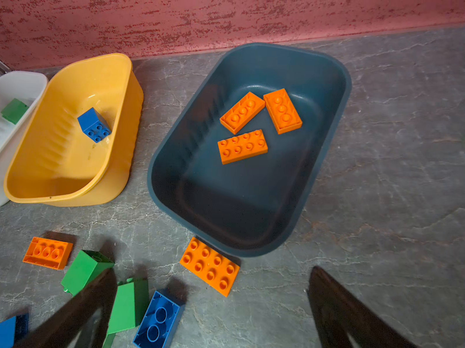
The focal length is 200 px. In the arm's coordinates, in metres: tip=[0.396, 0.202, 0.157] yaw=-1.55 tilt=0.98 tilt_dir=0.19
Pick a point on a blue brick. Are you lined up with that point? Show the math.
Blue brick: pixel (159, 325)
Going straight down, the gripper lands at: (238, 280)
Gap right in the image: about -0.082 m
Gap up in the image: about -0.038 m
Image right, in the arm's axes = (cos(yaw), sin(yaw)) = (cos(-1.55), sin(-1.55)) = (0.021, -1.000)
Image up, in the arm's axes = (-sin(yaw), cos(yaw)) = (1.000, 0.021)
Move = gap right * image right + gap up * image up = -0.082 * (0.021, -1.000) + (-0.038) * (1.000, 0.021) = (-0.040, 0.081) m
Target = tip + move = (0.396, 0.202) + (-0.040, 0.081) = (0.356, 0.283) m
Length of the move = sqrt((-0.040)^2 + 0.081^2) = 0.090 m
Lined up (within 0.02 m)? 0.090 >= 0.02, so no
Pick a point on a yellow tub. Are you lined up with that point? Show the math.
Yellow tub: pixel (64, 170)
Going straight down, the gripper lands at: (238, 280)
Gap right in the image: about -0.284 m
Gap up in the image: about 0.156 m
Image right, in the arm's axes = (cos(yaw), sin(yaw)) = (cos(-1.55), sin(-1.55)) = (0.021, -1.000)
Image up, in the arm's axes = (-sin(yaw), cos(yaw)) = (1.000, 0.021)
Move = gap right * image right + gap up * image up = -0.284 * (0.021, -1.000) + 0.156 * (1.000, 0.021) = (0.150, 0.287) m
Target = tip + move = (0.396, 0.202) + (0.150, 0.287) = (0.546, 0.489) m
Length of the move = sqrt(0.150^2 + 0.287^2) = 0.324 m
Lined up (within 0.02 m)? 0.324 >= 0.02, so no
